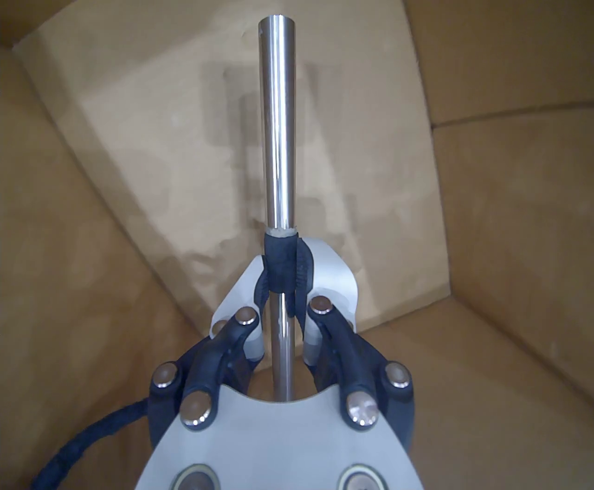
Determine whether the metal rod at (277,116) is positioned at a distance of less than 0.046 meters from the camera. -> No
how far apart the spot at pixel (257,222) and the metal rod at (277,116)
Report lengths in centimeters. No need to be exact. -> 8
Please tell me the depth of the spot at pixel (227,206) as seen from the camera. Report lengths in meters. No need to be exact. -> 0.16
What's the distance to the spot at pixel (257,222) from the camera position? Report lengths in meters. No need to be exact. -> 0.16
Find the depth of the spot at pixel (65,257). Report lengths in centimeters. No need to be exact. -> 11
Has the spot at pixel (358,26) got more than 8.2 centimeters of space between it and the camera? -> Yes
